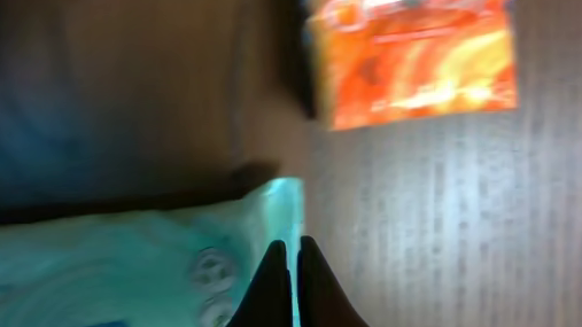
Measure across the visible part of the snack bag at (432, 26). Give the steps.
Physical size ≈ 5.5 cm
Edges: (310, 30), (510, 25)
Size in pixels = sqrt((510 - 310)^2 + (30 - 25)^2) = 200 px
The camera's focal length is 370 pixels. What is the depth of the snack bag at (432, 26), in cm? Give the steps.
Depth = focal length * physical size / size in pixels = 370 * 5.5 / 200 = 10.2 cm
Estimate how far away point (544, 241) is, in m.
0.14
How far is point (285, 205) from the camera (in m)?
0.12
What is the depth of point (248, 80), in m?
0.12
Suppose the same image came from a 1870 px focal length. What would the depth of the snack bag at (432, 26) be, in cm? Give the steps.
Depth = focal length * physical size / size in pixels = 1870 * 5.5 / 200 = 51.4 cm
